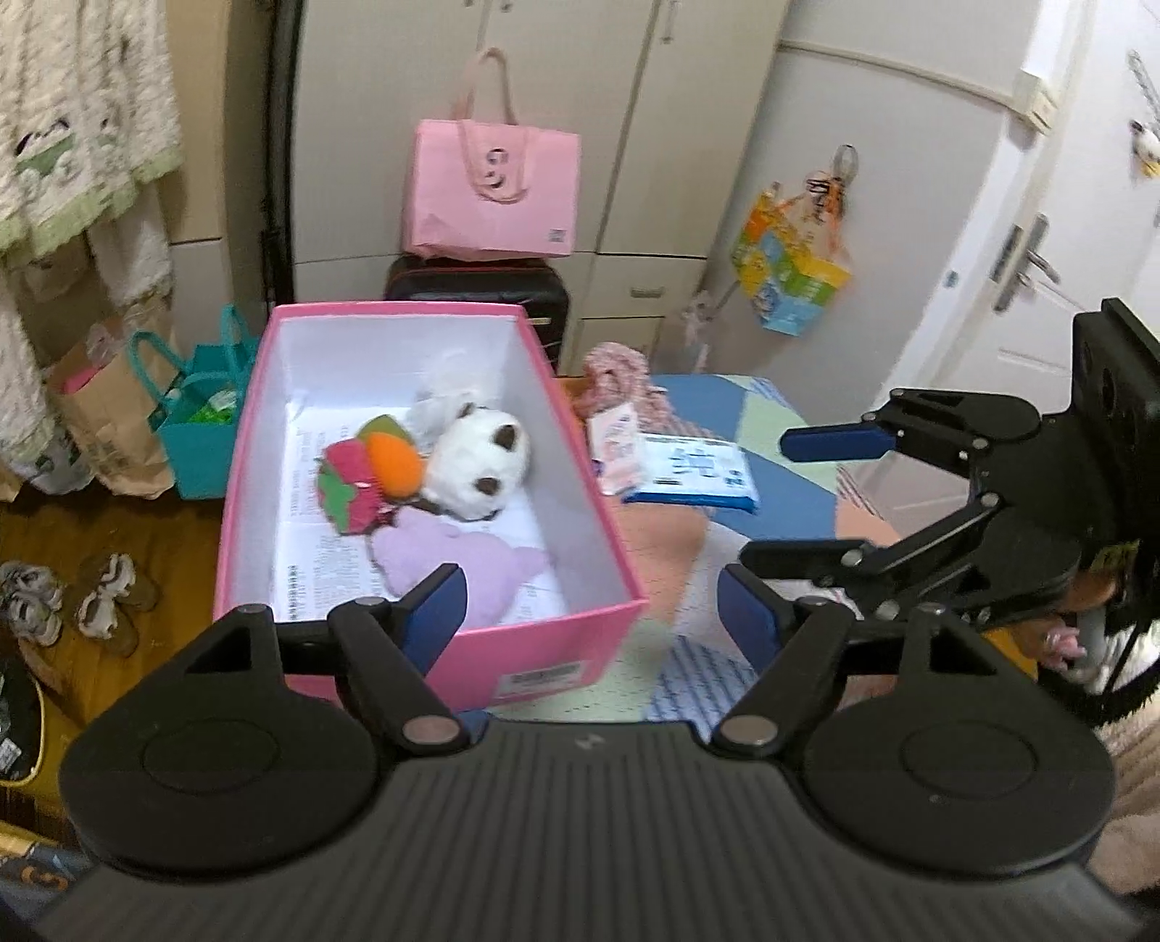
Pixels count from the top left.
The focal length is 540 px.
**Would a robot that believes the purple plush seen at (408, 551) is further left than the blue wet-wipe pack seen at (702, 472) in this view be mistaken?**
no

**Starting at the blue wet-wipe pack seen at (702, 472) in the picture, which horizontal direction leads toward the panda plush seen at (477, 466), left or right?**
left

